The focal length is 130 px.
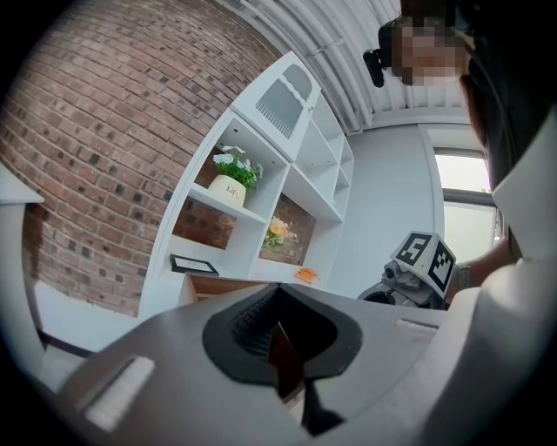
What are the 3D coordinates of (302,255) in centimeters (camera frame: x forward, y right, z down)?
(120.4, 22.5, 33.4)

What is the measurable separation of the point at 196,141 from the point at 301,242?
1064mm

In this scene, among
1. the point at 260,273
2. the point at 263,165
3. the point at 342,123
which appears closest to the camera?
the point at 263,165

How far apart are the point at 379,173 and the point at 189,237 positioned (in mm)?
1726

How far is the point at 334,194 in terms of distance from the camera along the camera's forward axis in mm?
1062

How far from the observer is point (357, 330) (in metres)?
0.038

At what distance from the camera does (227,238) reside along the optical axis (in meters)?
0.681

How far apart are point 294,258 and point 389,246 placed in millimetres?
838

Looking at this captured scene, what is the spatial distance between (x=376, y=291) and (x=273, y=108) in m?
0.613

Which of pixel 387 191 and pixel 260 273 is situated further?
pixel 387 191

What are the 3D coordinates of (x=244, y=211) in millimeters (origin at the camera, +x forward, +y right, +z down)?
(395, -106, -28)

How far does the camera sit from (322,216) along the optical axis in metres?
1.023

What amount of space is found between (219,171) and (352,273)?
123.2 cm

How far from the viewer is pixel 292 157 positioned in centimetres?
48.6

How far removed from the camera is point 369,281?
3.010ft

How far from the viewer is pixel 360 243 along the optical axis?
3.531ft

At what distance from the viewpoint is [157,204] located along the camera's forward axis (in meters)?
0.433

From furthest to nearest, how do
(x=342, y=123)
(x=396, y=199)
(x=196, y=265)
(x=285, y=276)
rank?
(x=342, y=123) > (x=396, y=199) > (x=285, y=276) > (x=196, y=265)

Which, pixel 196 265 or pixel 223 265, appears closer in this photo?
pixel 196 265

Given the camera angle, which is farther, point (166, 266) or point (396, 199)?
point (396, 199)

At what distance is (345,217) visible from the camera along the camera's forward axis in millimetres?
1255

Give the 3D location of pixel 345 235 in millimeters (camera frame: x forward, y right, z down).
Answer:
(1185, 653, 148)

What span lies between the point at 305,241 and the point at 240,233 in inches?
31.63
